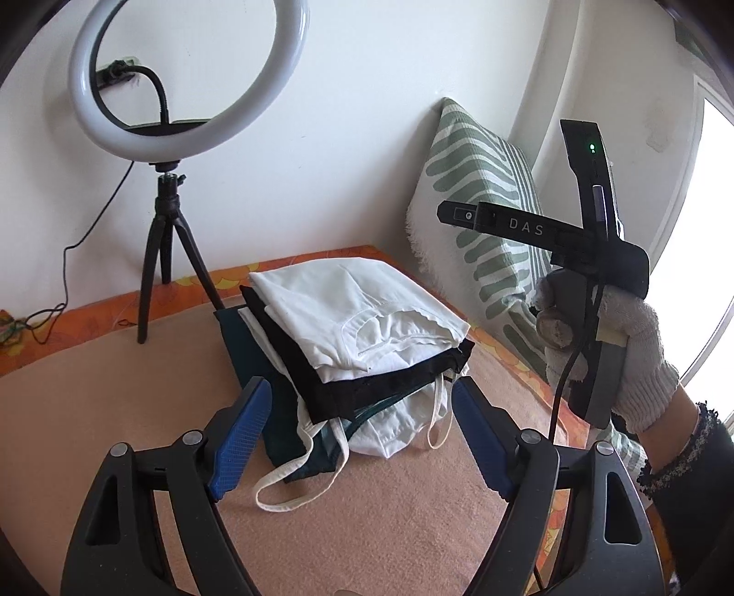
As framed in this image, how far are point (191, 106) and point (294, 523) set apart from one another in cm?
41.9

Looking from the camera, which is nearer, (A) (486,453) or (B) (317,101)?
(A) (486,453)

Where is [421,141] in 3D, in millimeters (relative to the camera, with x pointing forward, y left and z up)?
(563, -137, 374)

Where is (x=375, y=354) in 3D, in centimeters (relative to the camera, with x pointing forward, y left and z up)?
(26.0, -1.3, -4.6)

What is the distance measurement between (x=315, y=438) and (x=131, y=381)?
21.3 centimetres

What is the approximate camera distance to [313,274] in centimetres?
33.0

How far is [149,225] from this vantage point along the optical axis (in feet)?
0.978

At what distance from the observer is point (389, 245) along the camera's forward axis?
0.720 m

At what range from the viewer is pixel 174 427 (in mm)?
209

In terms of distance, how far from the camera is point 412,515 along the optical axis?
0.690 ft

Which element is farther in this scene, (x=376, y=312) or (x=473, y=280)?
(x=473, y=280)

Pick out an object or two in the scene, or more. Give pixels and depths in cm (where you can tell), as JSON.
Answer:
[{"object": "tan mat", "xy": [106, 394]}, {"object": "folded white garment", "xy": [353, 311], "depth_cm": 29.2}, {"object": "black tripod", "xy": [165, 220], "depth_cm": 24.4}]

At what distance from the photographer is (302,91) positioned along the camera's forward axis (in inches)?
12.63

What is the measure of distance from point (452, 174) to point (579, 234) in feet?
1.732

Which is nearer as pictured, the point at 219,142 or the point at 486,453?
the point at 486,453

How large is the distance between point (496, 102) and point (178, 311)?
974 millimetres

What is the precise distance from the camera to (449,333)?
0.328 metres

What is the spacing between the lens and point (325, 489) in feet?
0.673
